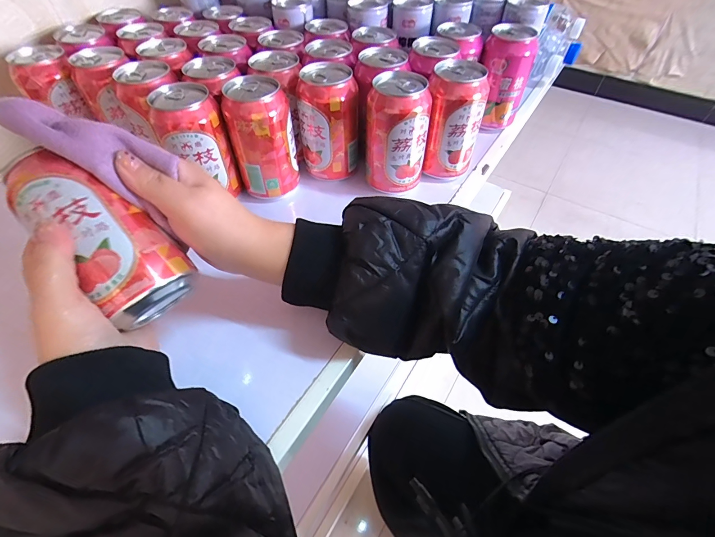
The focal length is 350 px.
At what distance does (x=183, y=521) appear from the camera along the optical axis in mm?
164

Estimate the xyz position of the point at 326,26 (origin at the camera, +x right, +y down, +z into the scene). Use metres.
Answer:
(-0.038, -0.301, 0.441)

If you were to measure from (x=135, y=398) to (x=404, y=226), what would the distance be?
18.3 centimetres

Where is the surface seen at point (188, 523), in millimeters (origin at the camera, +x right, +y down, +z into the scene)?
(-79, 119, 165)

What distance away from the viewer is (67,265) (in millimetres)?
194

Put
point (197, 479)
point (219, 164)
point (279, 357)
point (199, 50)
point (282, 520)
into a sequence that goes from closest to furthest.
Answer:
point (197, 479), point (282, 520), point (279, 357), point (219, 164), point (199, 50)

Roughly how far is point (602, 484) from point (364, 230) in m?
0.20

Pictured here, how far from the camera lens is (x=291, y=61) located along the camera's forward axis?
385 millimetres

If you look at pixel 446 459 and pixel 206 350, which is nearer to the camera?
pixel 206 350

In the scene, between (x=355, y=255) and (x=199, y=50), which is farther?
(x=199, y=50)

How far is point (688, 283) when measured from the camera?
0.616ft

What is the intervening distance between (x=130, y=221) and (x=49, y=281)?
2.05 inches

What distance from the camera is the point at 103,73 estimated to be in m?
0.38

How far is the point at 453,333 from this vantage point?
247 mm

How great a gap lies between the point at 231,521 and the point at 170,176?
0.20 meters

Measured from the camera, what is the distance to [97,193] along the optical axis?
0.21 meters

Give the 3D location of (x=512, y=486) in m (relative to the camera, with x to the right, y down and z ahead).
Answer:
(0.165, 0.233, 0.379)

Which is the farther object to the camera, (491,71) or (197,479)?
(491,71)

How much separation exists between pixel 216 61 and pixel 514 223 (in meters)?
1.54

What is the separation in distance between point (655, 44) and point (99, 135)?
2863mm

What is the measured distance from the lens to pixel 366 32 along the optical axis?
43.0 centimetres

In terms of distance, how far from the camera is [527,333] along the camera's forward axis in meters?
0.23

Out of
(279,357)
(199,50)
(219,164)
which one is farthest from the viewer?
(199,50)
